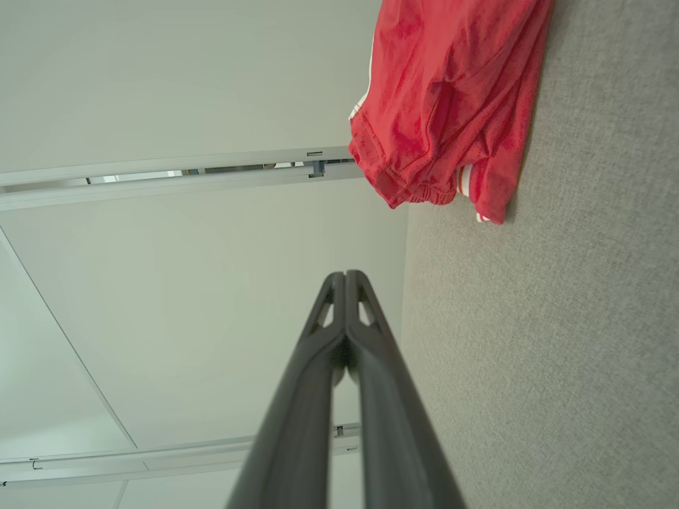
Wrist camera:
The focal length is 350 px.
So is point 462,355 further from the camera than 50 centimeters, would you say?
no
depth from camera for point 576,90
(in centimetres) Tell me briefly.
Around 16.4 centimeters.
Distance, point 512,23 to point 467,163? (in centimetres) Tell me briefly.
The distance is about 7.9 centimeters.
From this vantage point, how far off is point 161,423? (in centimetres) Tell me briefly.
101.0 centimeters.
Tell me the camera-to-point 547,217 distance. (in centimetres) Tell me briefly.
The camera is 19.3 centimeters from point 547,217.
